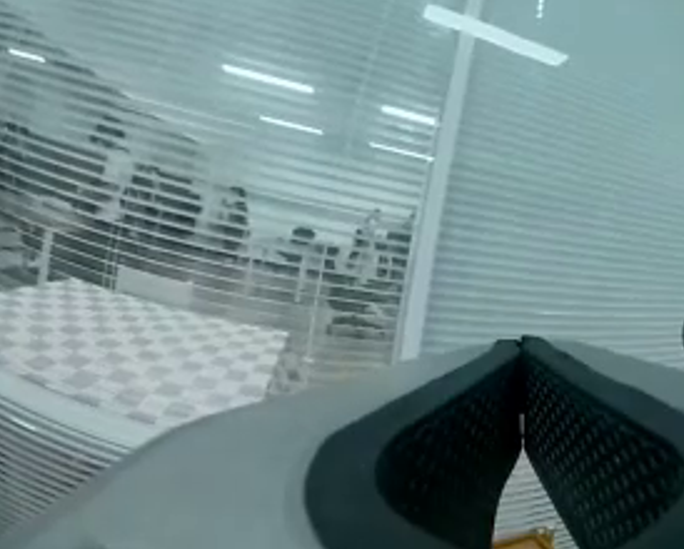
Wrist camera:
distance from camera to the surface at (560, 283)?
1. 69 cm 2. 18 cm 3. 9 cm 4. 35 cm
1.
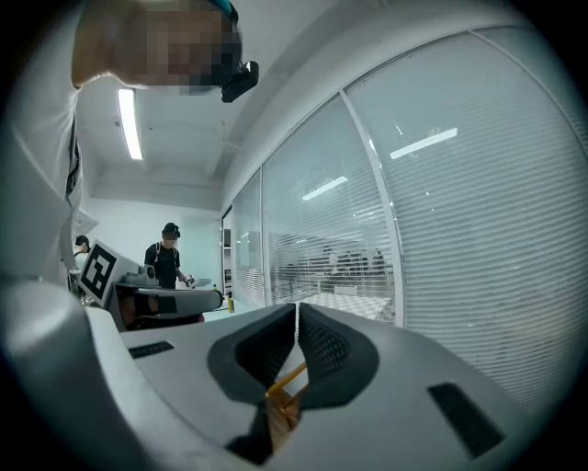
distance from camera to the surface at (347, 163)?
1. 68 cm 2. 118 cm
1.
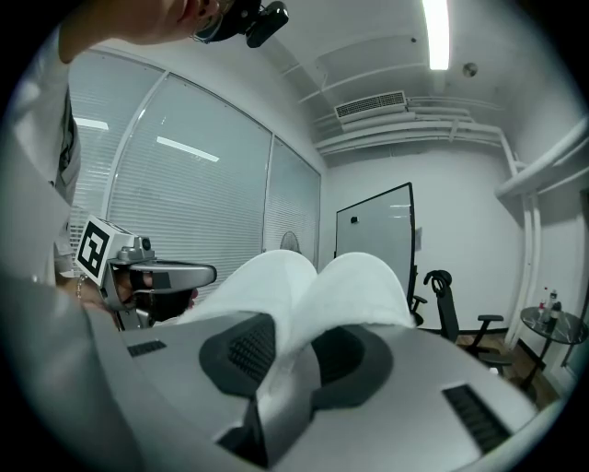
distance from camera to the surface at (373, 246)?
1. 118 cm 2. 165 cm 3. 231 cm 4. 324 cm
1.
